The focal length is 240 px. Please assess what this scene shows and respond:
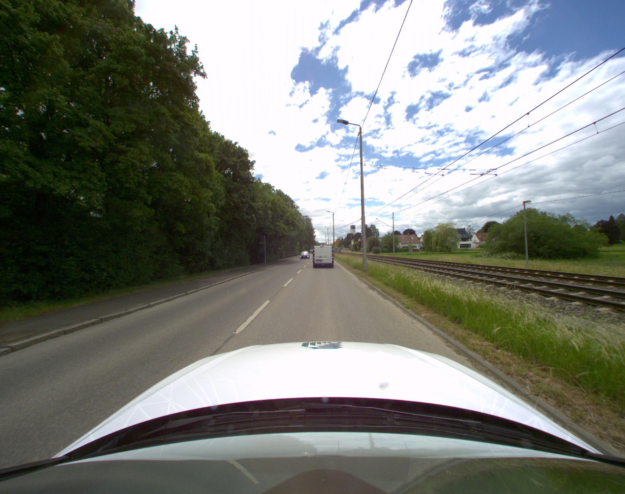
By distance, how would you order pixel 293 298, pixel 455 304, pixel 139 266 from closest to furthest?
pixel 455 304
pixel 293 298
pixel 139 266

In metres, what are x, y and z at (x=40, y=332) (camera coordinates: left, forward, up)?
(5.49, 5.04, -1.71)

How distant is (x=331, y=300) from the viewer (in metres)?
7.46

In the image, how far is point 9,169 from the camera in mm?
6332

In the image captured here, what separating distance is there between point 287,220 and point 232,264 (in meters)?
11.1

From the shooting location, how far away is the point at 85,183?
7694 mm

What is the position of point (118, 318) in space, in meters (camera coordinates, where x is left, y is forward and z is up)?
(4.96, 6.35, -1.81)

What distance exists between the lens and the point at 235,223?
2694 cm

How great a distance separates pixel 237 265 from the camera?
84.5 ft

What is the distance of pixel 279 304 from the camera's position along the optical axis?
702 centimetres

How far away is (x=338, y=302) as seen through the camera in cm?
719

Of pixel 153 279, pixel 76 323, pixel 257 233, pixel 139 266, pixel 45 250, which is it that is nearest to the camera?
pixel 76 323

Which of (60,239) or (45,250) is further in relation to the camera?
(60,239)

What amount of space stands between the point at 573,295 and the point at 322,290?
809 centimetres

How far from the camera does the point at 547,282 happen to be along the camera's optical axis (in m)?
9.00

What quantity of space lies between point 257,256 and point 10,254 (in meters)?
26.2

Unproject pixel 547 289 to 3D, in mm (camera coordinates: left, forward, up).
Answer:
(-8424, 8534, -1493)

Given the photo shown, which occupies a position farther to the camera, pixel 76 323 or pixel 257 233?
pixel 257 233

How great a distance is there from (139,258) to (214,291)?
5615 millimetres

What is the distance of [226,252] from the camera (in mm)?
21856

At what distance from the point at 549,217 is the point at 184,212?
1967 inches

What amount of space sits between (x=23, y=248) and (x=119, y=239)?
3.01m

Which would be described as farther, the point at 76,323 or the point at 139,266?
the point at 139,266
